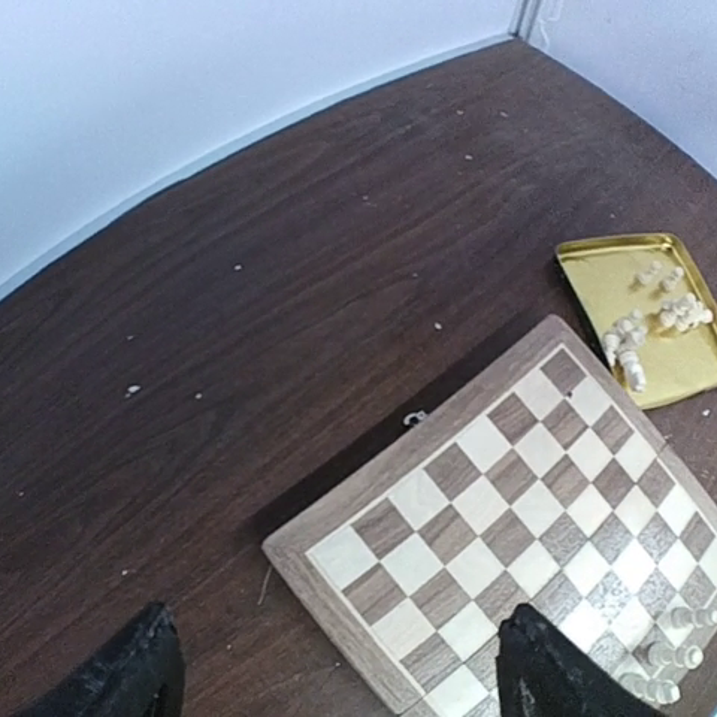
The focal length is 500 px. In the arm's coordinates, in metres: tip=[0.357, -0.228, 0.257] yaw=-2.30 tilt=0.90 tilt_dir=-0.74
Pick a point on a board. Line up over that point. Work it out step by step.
Board: pixel (537, 492)
Spot straight below the gripper: (335, 620)
Gap right in the picture ≈ 0.140 m
Gap up in the picture ≈ 0.081 m
Picture right, in the arm's axes = (cos(yaw), sin(yaw)) = (cos(-2.30), sin(-2.30)) = (-0.666, -0.746)
Picture up, in the arm's axes = (-sin(yaw), cos(yaw)) = (0.746, -0.666)
Move = gap right × picture right + gap up × picture up = 0.140 × (-0.666, -0.746) + 0.081 × (0.746, -0.666) = (-0.033, -0.158) m
New position = tip + move = (0.357, -0.228) + (-0.033, -0.158) = (0.324, -0.386) m
Length of the move = √((-0.033)² + (-0.158)²) = 0.161 m
Lined up before the move (within 0.02 m)? 0.161 ≥ 0.02, so no
